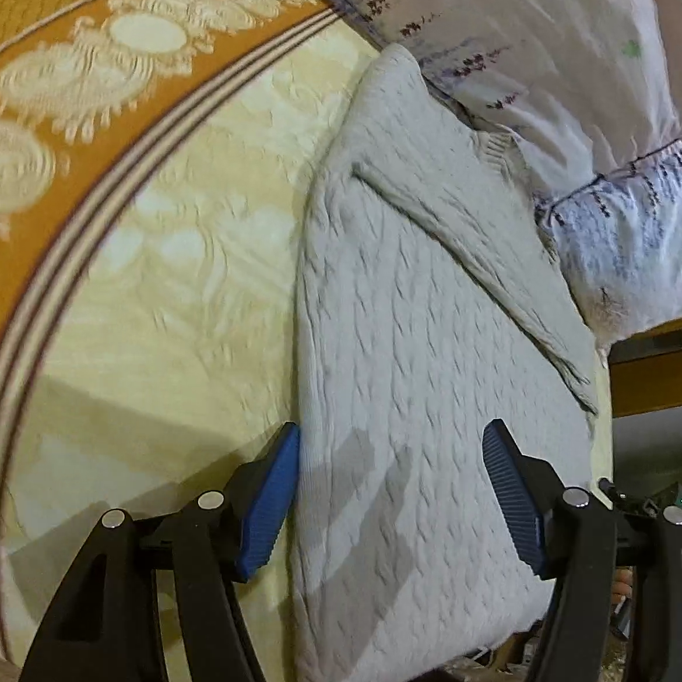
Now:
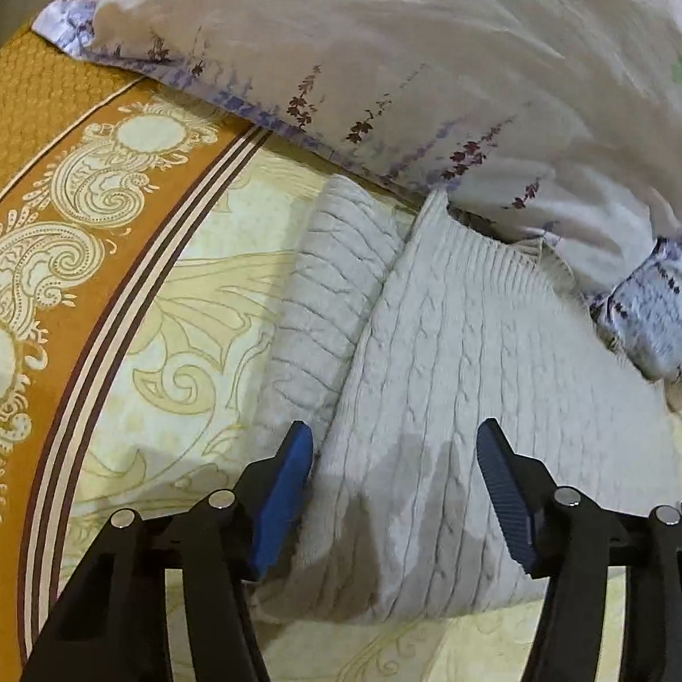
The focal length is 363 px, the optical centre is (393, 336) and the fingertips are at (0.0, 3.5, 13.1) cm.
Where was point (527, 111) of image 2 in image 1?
[521, 45]
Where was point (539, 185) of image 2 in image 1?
[515, 98]
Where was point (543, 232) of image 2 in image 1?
[512, 131]
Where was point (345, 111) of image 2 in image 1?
[408, 14]
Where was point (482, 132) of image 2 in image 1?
[488, 50]
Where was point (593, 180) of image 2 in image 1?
[553, 105]
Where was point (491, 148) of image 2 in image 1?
[490, 63]
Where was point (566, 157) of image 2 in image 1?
[538, 84]
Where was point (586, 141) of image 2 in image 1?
[554, 76]
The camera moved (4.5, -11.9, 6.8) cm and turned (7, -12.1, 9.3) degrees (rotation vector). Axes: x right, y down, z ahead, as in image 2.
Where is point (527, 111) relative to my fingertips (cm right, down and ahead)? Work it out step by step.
In image 1: (521, 45)
Lens distortion: too large to triangulate
Estimated depth ≈ 16.2 cm
Right of the camera ≈ 7.4 cm
Down from the camera ≈ -12.5 cm
Offset = (right, down, depth) - fingertips = (7.4, -12.5, 16.2) - (0.0, 3.5, 13.1) = (7.4, -16.0, 3.1) cm
Between the fingers? no
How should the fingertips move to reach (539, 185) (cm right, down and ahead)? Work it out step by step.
In image 1: (515, 98)
Lens distortion: too large to triangulate
Estimated depth ≈ 21.5 cm
Right of the camera ≈ 9.8 cm
Down from the camera ≈ -10.2 cm
Offset = (right, down, depth) - fingertips = (9.8, -10.2, 21.5) - (0.0, 3.5, 13.1) = (9.8, -13.7, 8.4) cm
Between the fingers? no
